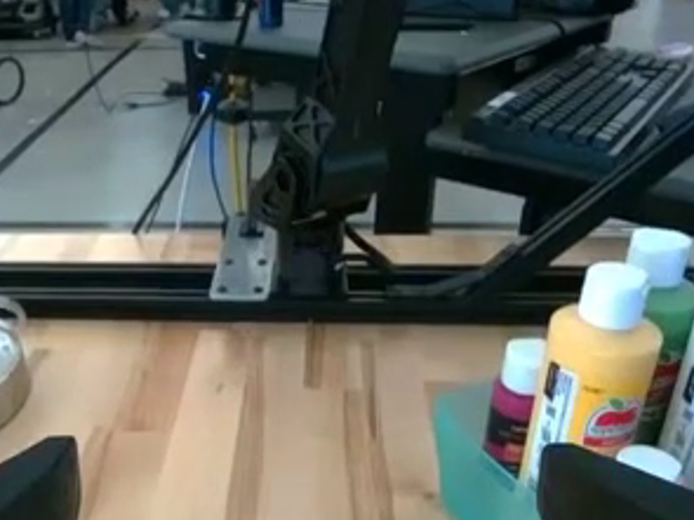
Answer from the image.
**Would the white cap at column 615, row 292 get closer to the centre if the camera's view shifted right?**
yes

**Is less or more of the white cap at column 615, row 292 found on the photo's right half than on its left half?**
more

